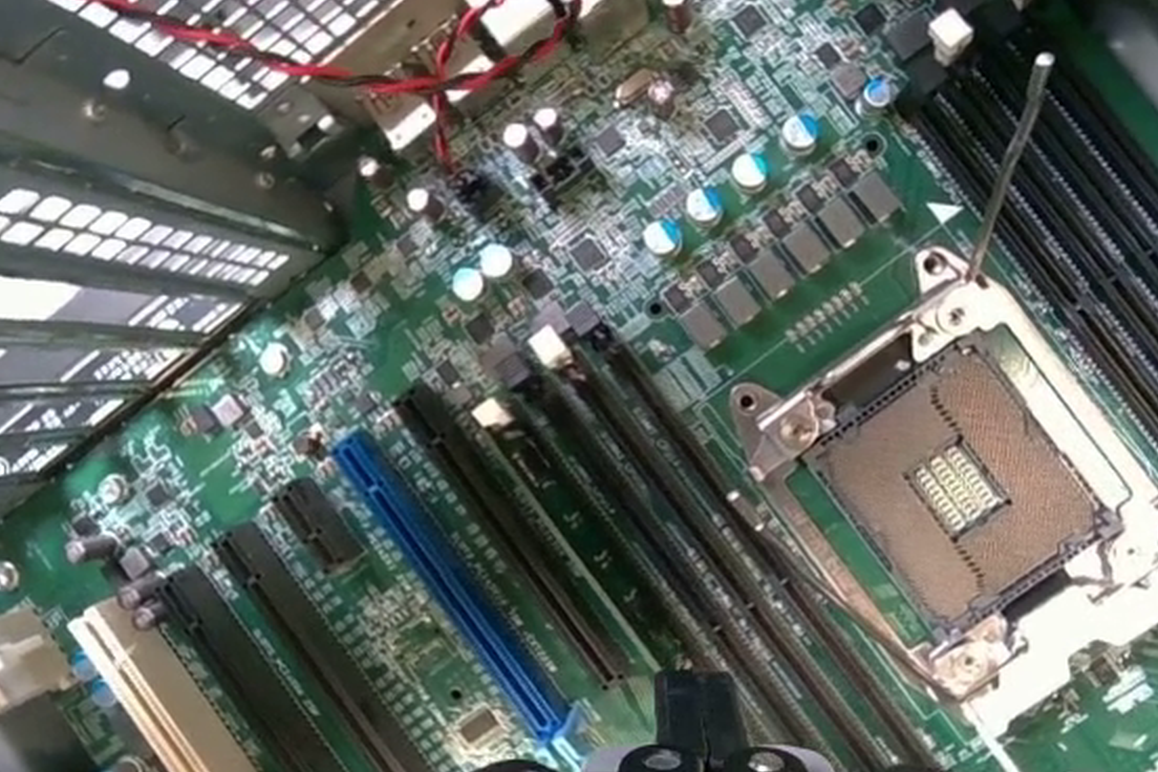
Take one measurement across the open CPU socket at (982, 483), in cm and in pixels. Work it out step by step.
Real size ≈ 7.8 cm
Edges: (834, 590), (1096, 401)
Apparent size = √((1096 - 834)² + (590 - 401)²) = 323 px
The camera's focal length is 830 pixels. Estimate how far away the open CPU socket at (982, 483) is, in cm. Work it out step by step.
Distance from the camera = focal length · real size / apparent size = 830 · 7.8 / 323 = 20.0 cm
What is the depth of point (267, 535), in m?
0.22
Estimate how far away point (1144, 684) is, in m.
0.20
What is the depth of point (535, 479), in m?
0.19
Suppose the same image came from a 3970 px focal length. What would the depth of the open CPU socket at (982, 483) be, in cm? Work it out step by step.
Distance from the camera = focal length · real size / apparent size = 3970 · 7.8 / 323 = 95.9 cm
